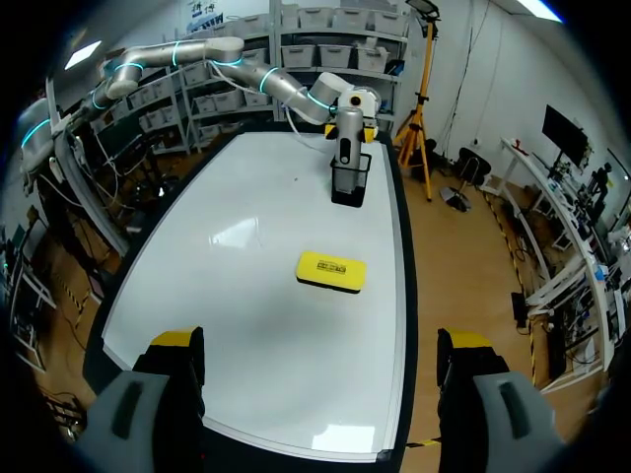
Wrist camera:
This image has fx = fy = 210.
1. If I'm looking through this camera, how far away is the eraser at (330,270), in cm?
33.0 centimeters
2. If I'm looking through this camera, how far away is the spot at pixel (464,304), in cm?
110.1 centimeters
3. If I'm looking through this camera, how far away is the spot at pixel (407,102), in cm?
184.6 centimeters
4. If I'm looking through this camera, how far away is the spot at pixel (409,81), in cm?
164.3 centimeters
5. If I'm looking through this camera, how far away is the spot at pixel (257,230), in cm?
41.4 centimeters
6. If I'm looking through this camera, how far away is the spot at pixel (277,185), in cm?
50.8 centimeters
